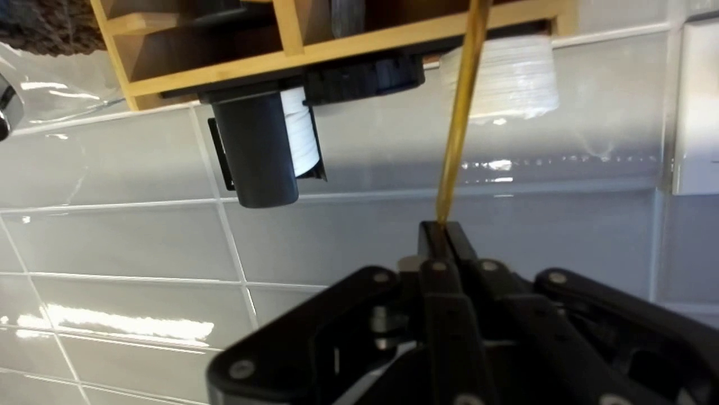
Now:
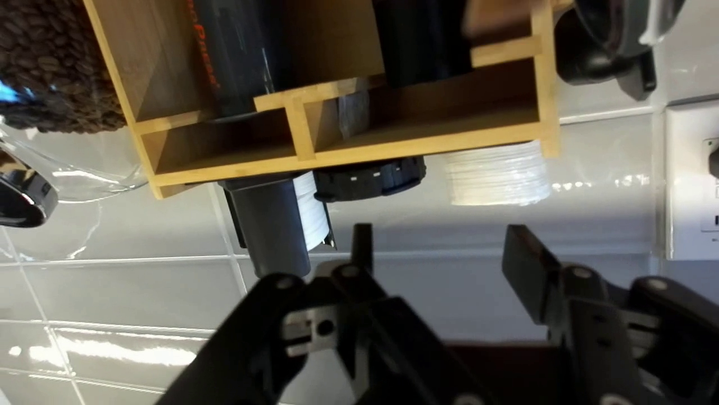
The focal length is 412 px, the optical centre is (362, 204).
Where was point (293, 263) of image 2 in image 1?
[279, 190]
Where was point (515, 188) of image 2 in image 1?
[521, 96]
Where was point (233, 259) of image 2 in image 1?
[220, 202]
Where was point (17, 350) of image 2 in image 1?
[2, 305]
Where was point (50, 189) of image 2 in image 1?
[14, 97]
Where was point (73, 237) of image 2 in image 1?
[53, 182]
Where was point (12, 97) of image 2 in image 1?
out of view
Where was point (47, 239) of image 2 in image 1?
[26, 185]
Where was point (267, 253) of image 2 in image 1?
[252, 180]
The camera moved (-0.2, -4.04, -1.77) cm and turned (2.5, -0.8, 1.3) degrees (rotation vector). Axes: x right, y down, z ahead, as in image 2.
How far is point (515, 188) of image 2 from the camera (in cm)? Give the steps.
Match in image 1: (521, 96)
Lens distortion: small
Corrected for the turn = (521, 96) rotated by (-2.5, 0.8, -1.3) degrees = (524, 111)
Parallax in y = 111 - 188 = -77 px
Pixels from centre = 111 - 204 = -93 px
Depth = (focal length · move down - pixels from centre · move ahead) / parallax = (412 · (-4.04) - (-93) · (-1.77)) / (-77) = (-1664.48 - 164.61) / (-77) = -1829.09 / (-77) = 23.8 cm
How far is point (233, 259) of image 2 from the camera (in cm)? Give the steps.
Match in image 1: (220, 202)
Lens distortion: small
Corrected for the turn = (220, 202) rotated by (-2.5, 0.8, -1.3) degrees = (226, 223)
Parallax in y = 223 - 259 = -36 px
Pixels from centre = 223 - 204 = 19 px
Depth = (focal length · move down - pixels from centre · move ahead) / parallax = (412 · (-4.04) - 19 · (-1.77)) / (-36) = (-1664.48 - (-33.63)) / (-36) = -1630.85 / (-36) = 45.3 cm
